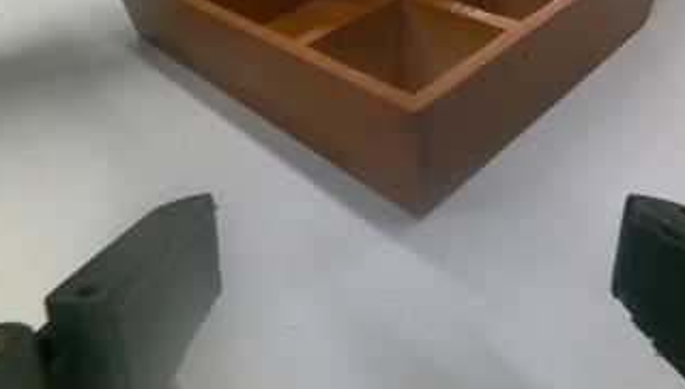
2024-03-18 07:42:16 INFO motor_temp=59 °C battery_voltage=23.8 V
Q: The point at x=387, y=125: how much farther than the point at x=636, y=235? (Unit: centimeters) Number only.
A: 7.4
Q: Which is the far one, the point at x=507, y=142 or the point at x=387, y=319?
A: point at x=507, y=142
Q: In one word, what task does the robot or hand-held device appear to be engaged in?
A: Grasping
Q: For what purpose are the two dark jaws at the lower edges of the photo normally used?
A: Gripping objects
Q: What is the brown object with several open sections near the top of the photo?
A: A wooden compartment box
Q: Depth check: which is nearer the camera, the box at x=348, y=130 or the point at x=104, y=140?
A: box at x=348, y=130
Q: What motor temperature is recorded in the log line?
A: 59 °C
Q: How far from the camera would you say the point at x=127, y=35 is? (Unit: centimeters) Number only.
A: 33.3
